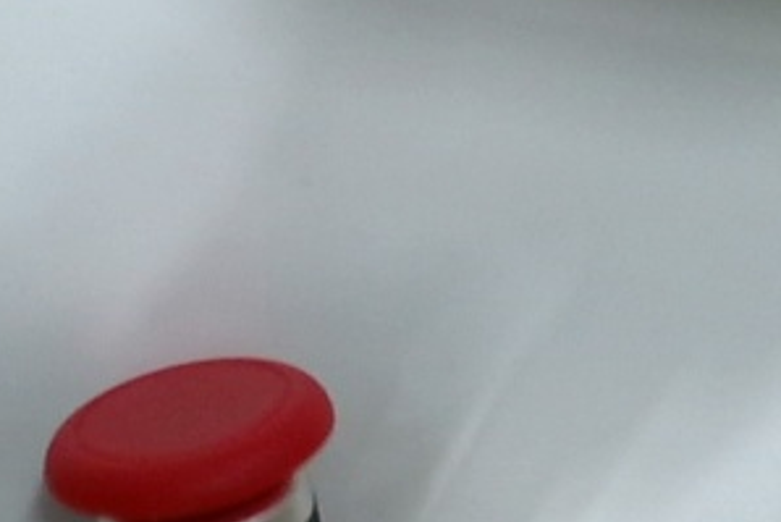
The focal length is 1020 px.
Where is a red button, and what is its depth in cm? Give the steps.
Pixel: (195, 444)
Edges: (56, 493), (329, 402)
Span in pixels = √((329 - 56)² + (493 - 402)²) = 288 px
Actual span ≈ 3.8 cm
Distance from the camera = focal length × actual span / span in pixels = 1020 × 3.8 / 288 = 13.5 cm
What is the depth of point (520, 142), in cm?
15.0
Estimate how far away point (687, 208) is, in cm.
16.1
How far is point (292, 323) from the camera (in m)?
0.152
